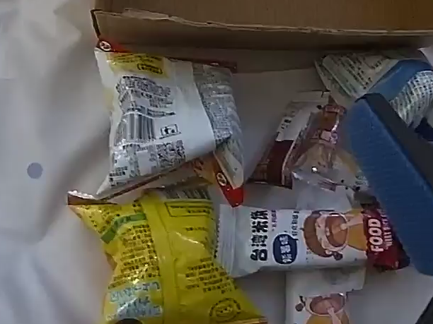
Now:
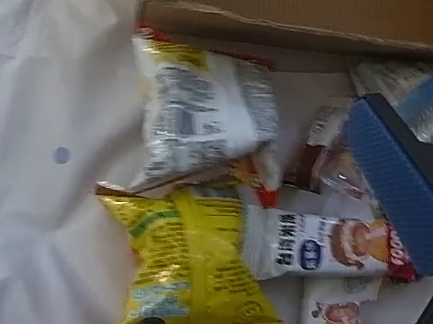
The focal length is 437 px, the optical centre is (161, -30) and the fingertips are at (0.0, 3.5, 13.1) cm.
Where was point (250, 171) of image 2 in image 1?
[216, 170]
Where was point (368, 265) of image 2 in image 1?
[347, 254]
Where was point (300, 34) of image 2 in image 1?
[255, 32]
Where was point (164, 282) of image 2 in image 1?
[136, 283]
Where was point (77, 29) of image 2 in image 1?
[42, 48]
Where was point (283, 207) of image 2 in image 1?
[254, 204]
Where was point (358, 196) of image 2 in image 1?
[331, 187]
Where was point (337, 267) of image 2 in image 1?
[313, 259]
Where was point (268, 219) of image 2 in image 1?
[239, 216]
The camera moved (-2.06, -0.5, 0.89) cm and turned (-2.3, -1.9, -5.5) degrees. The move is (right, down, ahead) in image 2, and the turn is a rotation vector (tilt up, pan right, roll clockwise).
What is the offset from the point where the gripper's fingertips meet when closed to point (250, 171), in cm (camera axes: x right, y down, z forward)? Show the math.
Match in image 1: (216, 170)
Lens distortion: too large to triangulate
Depth ≈ 20.7 cm
Right of the camera ≈ 4.6 cm
Down from the camera ≈ 10.4 cm
Offset = (right, down, depth) − fingertips = (4.6, 10.4, 20.7) − (0.0, 3.5, 13.1) = (4.6, 6.9, 7.6) cm
Between the fingers? no
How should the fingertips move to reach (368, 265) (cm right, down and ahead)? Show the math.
Match in image 1: (347, 254)
Lens distortion: too large to triangulate
Depth ≈ 17.5 cm
Right of the camera ≈ 11.1 cm
Down from the camera ≈ 15.8 cm
Offset = (right, down, depth) − fingertips = (11.1, 15.8, 17.5) − (0.0, 3.5, 13.1) = (11.1, 12.3, 4.4) cm
Between the fingers? no
